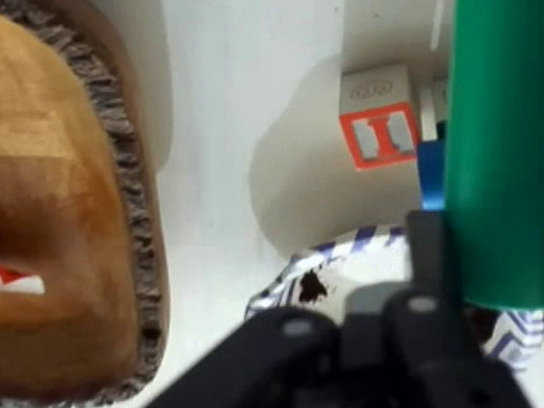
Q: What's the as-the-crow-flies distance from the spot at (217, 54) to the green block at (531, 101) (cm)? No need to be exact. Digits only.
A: 24
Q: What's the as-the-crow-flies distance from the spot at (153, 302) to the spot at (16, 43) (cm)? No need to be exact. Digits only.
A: 12
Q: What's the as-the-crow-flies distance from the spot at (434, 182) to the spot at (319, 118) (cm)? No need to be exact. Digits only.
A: 7
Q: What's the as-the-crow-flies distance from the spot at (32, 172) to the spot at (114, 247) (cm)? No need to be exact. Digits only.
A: 5
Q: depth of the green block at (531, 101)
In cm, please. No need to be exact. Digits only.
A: 14
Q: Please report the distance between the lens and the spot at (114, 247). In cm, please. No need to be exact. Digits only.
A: 40
